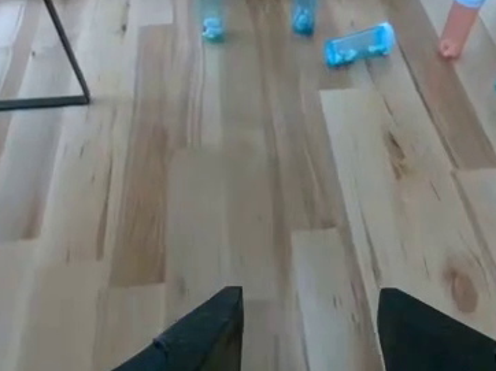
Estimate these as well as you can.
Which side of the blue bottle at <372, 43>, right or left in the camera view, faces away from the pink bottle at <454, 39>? left
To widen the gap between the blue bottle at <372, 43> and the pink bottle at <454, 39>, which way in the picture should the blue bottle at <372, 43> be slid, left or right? left
